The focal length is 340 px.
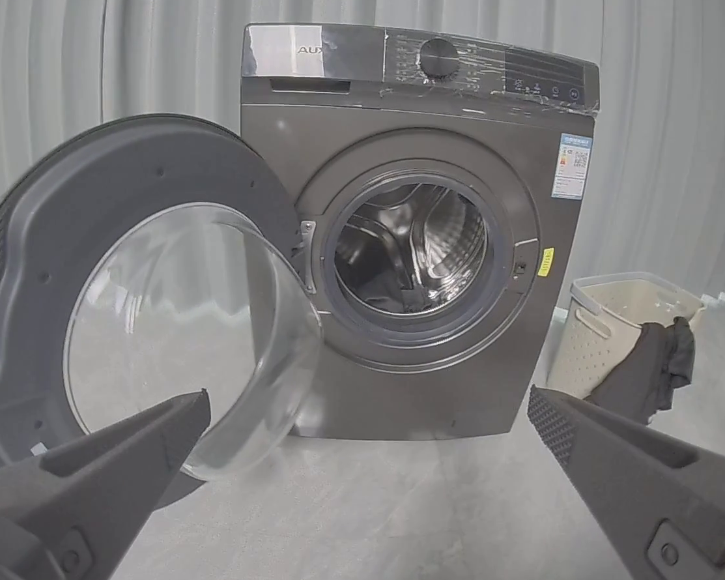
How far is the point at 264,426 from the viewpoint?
0.450 m

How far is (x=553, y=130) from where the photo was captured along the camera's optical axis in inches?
18.45

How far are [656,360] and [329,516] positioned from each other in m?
0.769

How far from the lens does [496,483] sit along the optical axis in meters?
0.699

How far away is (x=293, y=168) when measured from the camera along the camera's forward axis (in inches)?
19.64

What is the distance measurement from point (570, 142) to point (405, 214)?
1.437ft

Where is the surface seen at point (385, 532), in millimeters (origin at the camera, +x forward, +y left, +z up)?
(606, -43, -478)

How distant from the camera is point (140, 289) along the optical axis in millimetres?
274

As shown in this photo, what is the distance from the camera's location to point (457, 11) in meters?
0.791

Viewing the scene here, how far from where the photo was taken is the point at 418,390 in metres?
0.713

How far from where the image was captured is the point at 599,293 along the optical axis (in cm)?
87.5

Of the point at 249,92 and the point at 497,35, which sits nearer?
the point at 249,92

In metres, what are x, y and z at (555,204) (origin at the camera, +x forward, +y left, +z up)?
(0.532, -0.340, 0.138)

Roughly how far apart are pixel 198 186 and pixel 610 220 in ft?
4.565

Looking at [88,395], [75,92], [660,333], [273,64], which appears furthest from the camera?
[75,92]

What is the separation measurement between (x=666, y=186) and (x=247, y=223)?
163.1 centimetres

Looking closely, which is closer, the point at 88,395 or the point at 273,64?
the point at 88,395

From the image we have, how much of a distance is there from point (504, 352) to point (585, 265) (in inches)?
33.16

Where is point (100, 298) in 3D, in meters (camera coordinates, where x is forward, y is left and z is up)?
(0.239, 0.214, -0.015)

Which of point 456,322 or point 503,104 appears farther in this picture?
point 456,322

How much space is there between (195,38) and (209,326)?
3.116 ft

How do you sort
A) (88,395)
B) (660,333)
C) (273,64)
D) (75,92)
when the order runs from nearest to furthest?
(88,395)
(273,64)
(660,333)
(75,92)

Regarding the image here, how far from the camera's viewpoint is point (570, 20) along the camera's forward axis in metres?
0.807
